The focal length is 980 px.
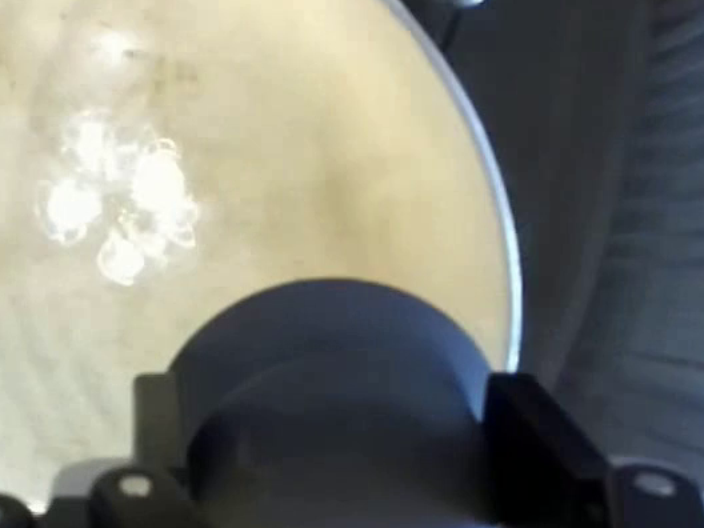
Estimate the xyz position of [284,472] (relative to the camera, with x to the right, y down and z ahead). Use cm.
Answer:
(-1.1, 3.3, 15.4)

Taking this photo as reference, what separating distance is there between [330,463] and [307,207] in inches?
5.16

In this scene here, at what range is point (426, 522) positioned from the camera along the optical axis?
15.8cm

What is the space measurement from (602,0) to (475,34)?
0.036 meters

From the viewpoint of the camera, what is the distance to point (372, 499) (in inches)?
6.14

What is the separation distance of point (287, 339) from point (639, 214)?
0.653 feet

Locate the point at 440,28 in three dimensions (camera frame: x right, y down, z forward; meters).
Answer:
(0.025, -0.070, 0.311)

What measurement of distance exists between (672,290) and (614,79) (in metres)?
0.074

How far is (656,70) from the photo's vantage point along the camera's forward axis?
321mm

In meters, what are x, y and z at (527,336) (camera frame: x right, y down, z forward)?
(0.058, 0.025, 0.348)

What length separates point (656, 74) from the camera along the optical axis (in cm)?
32.1

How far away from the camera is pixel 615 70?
0.320 meters

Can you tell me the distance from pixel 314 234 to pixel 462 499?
130 mm

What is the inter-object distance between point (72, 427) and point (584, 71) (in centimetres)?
18.7

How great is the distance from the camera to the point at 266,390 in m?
0.159

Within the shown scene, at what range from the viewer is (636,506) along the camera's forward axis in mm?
127

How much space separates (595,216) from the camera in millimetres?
336

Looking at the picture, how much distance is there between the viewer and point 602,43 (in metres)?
0.317
